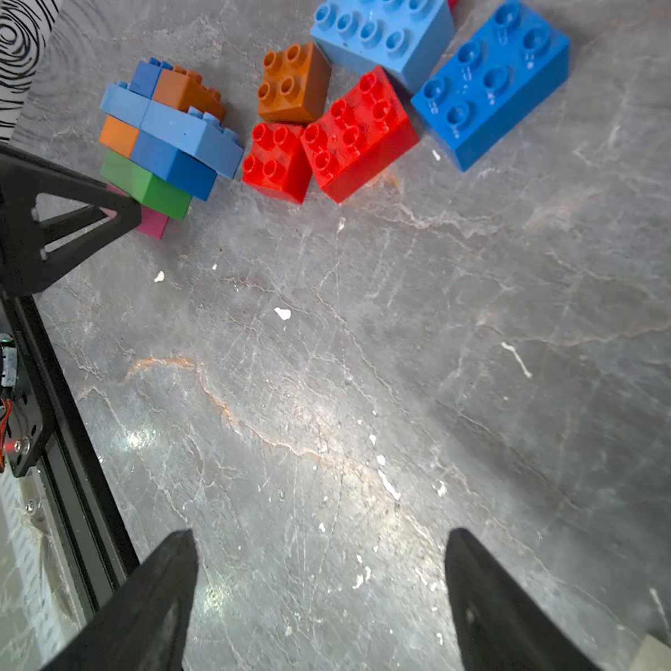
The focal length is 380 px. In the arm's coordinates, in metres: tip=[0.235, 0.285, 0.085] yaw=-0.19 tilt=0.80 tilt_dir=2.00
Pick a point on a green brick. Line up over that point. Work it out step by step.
Green brick: pixel (162, 197)
Where the gripper would land: (413, 488)
Offset right in the image ≈ -0.153 m
Offset up in the image ≈ 0.154 m
Image right, in the arm's axes = (cos(yaw), sin(yaw)) = (cos(-0.19), sin(-0.19)) = (0.982, -0.189)
Image up, in the arm's axes = (-sin(yaw), cos(yaw)) = (0.189, 0.982)
Move = offset right * image right + offset up * image up = -0.153 * (0.982, -0.189) + 0.154 * (0.189, 0.982) = (-0.121, 0.180) m
New position = tip + move = (0.235, 0.285) + (-0.121, 0.180) = (0.114, 0.465) m
Length of the move = sqrt((-0.121)^2 + 0.180^2) = 0.217 m
Lined up already (within 0.02 m)? 0.217 >= 0.02, so no
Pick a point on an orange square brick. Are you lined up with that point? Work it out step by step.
Orange square brick: pixel (292, 91)
Where the gripper would land: (413, 488)
Offset right in the image ≈ -0.049 m
Offset up in the image ≈ 0.179 m
Image right, in the arm's axes = (cos(yaw), sin(yaw)) = (cos(-0.19), sin(-0.19)) = (0.982, -0.189)
Image up, in the arm's axes = (-sin(yaw), cos(yaw)) = (0.189, 0.982)
Move = offset right * image right + offset up * image up = -0.049 * (0.982, -0.189) + 0.179 * (0.189, 0.982) = (-0.014, 0.185) m
New position = tip + move = (0.235, 0.285) + (-0.014, 0.185) = (0.221, 0.470) m
Length of the move = sqrt((-0.014)^2 + 0.185^2) = 0.186 m
Lined up (within 0.02 m)? 0.186 >= 0.02, so no
